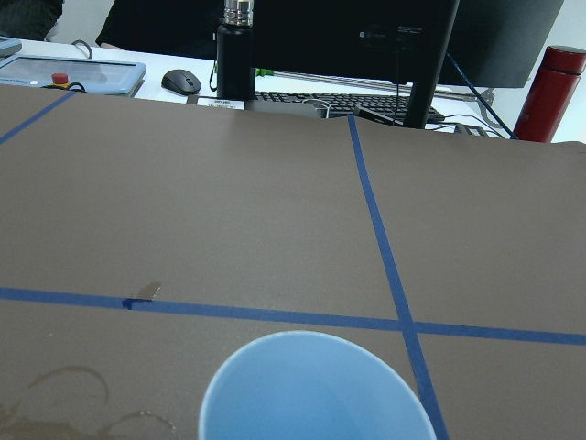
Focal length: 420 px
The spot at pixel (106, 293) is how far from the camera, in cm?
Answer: Roughly 28.6 centimeters.
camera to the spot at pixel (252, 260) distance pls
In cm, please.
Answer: Maybe 33.1 centimeters.
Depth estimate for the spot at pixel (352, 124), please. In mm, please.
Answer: It's 610 millimeters away.
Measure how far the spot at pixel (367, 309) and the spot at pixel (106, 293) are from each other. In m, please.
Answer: Approximately 0.180 meters.
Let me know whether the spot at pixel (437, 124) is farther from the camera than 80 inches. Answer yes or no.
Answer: no
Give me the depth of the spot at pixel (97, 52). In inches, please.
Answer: About 45.0 inches from the camera.
